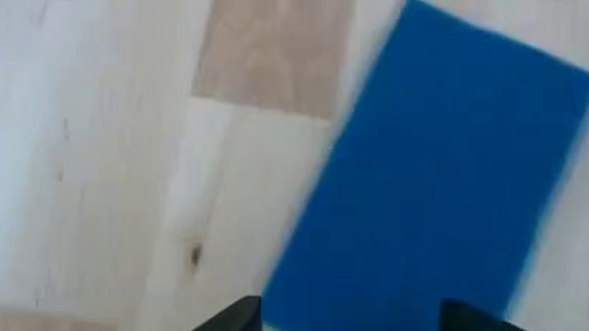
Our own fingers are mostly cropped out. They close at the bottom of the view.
| the loose blue sponge at (430, 278) left/right from fingers | Right by 2.4 cm. |
